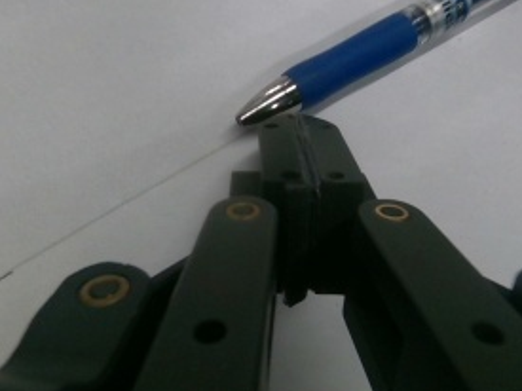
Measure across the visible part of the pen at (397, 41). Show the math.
True size ≈ 1.1 cm
Edge pixels: (385, 19), (404, 54)
Apparent size = √((404 - 385)² + (54 - 19)²) = 40 px
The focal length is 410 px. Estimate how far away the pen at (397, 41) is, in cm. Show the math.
Distance from the camera = focal length × true size / apparent size = 410 × 1.1 / 40 = 11.3 cm
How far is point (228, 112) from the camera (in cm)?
10.6
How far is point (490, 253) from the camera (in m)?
0.121
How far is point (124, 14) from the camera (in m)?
0.103
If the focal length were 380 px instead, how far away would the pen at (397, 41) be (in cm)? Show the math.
Distance from the camera = focal length × true size / apparent size = 380 × 1.1 / 40 = 10.5 cm
